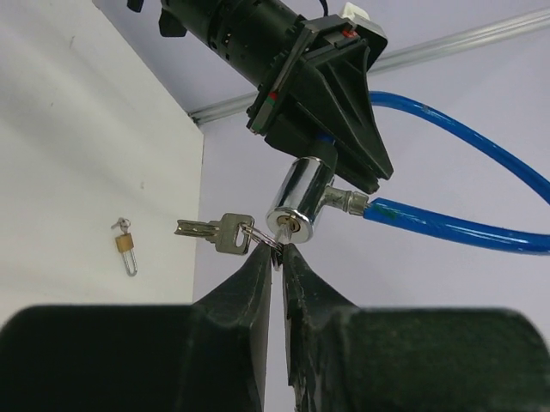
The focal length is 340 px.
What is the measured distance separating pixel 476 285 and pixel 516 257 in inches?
3.23

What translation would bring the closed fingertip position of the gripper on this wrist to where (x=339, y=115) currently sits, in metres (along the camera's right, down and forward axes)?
(0.036, -0.072, 0.042)

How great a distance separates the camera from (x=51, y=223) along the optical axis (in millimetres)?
444

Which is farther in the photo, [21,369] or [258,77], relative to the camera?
[258,77]

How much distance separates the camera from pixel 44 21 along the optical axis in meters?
0.492

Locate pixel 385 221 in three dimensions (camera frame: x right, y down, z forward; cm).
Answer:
(5.2, 0.6, 16.3)

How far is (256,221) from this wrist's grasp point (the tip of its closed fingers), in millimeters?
621

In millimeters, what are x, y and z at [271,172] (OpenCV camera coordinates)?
(-15, -89, 808)

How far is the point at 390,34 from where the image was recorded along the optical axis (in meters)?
0.758

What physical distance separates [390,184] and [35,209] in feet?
1.996

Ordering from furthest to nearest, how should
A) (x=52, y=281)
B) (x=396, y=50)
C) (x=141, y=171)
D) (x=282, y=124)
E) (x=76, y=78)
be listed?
(x=396, y=50)
(x=141, y=171)
(x=76, y=78)
(x=52, y=281)
(x=282, y=124)

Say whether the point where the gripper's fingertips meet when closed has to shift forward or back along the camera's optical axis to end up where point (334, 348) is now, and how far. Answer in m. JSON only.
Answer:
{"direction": "back", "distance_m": 0.115}

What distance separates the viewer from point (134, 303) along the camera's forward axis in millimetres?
567

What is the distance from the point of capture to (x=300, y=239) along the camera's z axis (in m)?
0.158

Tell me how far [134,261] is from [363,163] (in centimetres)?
49.8

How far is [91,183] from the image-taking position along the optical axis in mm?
522

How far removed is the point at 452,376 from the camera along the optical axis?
30 millimetres

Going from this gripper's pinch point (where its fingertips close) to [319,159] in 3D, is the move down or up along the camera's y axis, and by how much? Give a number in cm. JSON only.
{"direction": "up", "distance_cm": 4.5}

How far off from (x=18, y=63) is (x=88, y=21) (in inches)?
7.69

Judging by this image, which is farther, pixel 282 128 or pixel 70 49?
pixel 70 49

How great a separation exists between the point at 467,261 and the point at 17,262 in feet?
2.203

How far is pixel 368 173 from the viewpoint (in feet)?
0.669

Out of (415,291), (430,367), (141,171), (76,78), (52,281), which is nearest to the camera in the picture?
(430,367)

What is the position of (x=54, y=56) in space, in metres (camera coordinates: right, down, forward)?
(-0.335, -0.231, 0.498)

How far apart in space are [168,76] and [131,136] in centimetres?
28.0

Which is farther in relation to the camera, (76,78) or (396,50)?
(396,50)

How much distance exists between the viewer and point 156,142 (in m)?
0.713
